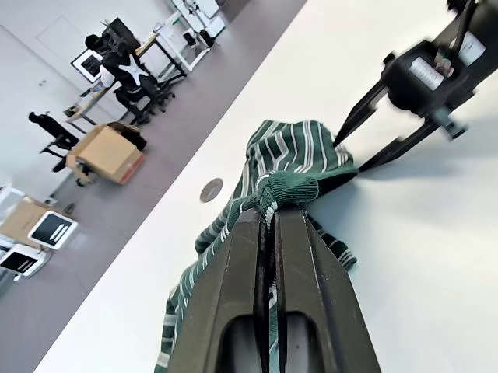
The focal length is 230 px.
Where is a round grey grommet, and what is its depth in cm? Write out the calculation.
Location: (213, 186)
Edges: (200, 200), (221, 180)
Size in the image = √((221 - 200)² + (200 - 180)²) = 29 px
Real size ≈ 5.3 cm
Depth = focal length × real size / size in the image = 230 × 5.3 / 29 = 42.0 cm
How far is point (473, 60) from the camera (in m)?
0.17
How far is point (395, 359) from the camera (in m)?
0.17
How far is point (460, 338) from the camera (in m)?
0.16
